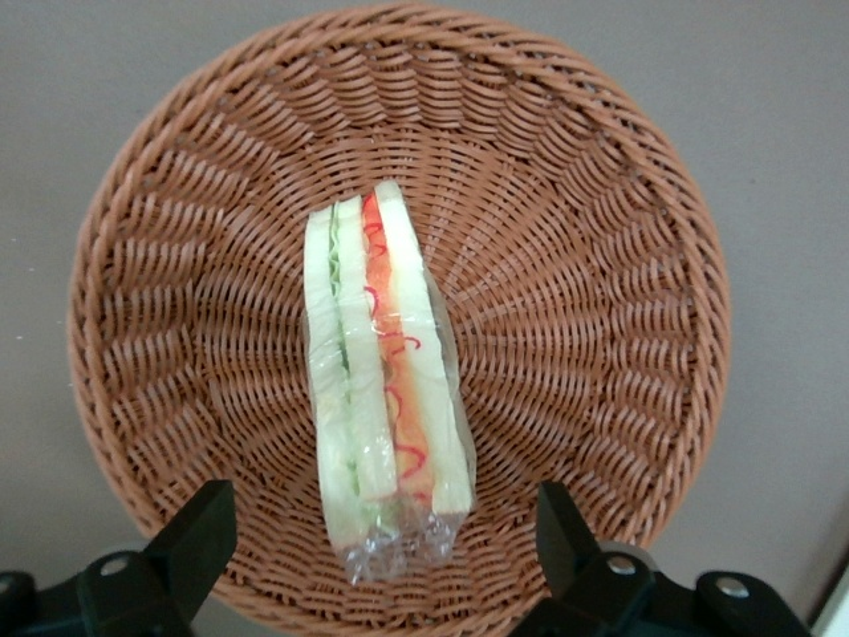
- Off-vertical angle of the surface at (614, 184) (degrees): 23
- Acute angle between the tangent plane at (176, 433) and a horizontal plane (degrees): 56
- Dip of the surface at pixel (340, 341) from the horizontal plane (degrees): 37
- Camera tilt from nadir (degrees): 8
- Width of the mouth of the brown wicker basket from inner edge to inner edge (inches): 11
